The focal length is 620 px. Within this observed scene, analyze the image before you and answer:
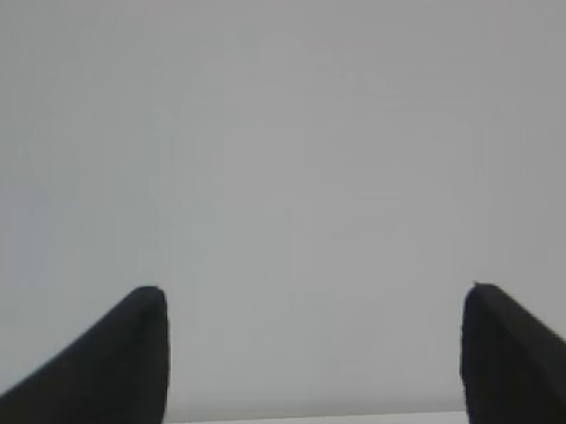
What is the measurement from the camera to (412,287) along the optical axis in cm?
56.7

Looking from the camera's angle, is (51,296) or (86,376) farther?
(51,296)

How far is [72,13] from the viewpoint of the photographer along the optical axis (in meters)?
0.468

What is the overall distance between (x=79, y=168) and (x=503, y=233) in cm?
36.9

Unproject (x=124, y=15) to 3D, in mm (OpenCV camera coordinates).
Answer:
(-121, -150, 472)

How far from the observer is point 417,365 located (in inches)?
23.42

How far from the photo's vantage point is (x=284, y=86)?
0.499 meters

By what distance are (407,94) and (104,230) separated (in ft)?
0.892

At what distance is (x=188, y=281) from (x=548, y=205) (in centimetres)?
32.7

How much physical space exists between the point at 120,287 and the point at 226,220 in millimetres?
102

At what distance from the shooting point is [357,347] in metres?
0.579

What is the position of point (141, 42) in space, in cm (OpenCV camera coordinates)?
(-10.9, -13.1, 47.9)

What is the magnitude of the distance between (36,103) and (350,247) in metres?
0.280

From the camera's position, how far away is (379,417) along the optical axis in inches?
23.10

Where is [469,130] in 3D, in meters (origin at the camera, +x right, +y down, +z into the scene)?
(0.160, -0.070, 0.527)

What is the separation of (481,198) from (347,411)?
0.237m

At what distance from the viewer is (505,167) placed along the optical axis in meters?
0.540

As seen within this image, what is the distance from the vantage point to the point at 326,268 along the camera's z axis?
1.801 feet

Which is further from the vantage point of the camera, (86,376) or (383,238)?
(383,238)

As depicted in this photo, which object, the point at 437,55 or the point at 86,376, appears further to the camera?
the point at 437,55

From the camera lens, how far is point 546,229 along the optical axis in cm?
56.4
